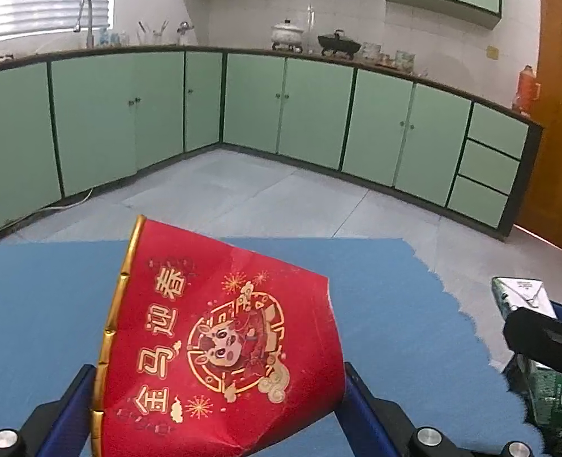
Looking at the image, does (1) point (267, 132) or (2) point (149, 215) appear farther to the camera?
(1) point (267, 132)

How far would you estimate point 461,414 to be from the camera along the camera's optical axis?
0.226 meters

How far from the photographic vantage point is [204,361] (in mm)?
103

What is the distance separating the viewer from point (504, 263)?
1.595m

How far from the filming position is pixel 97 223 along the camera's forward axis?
4.426 feet

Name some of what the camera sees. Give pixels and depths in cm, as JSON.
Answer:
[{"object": "crumpled red paper cup", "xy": [217, 370], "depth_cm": 10.1}, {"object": "blue table", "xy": [18, 313], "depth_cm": 24.2}]

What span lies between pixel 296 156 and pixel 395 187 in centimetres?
66.7

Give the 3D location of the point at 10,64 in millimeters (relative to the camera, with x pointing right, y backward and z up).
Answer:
(-989, -937, 695)

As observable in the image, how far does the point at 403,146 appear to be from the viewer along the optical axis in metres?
1.930

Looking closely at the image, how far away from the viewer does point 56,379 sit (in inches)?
7.70

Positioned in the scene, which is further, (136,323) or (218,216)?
(218,216)

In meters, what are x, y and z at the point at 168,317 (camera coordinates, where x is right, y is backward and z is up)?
(-0.037, -0.110, -0.030)

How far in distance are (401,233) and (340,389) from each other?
1.669 m

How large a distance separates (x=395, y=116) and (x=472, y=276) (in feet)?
3.212

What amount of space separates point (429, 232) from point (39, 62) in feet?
6.525

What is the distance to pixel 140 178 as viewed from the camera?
1.850 m

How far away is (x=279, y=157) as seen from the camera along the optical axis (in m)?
2.332

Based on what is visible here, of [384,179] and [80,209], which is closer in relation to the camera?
[80,209]
